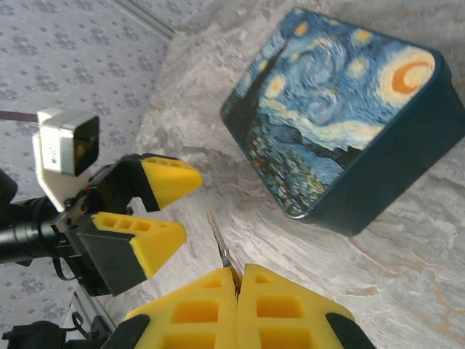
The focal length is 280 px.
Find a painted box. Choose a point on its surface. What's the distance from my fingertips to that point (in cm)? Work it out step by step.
Where the fingertips would meet: at (236, 282), depth ≈ 9.3 cm
Painted box: at (343, 110), depth ≈ 18.6 cm
Ahead = object depth - fingertip depth = 18.6 - 9.3 = 9.3 cm
Right of the fingertips ≈ 7.1 cm
Down from the fingertips ≈ -7.7 cm
Distance = √(ahead² + right² + down²) = √(9.3² + 7.1² + (-7.7)²) = 14.0 cm
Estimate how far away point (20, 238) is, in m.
0.24
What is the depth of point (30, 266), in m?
0.67
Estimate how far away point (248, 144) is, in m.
0.25
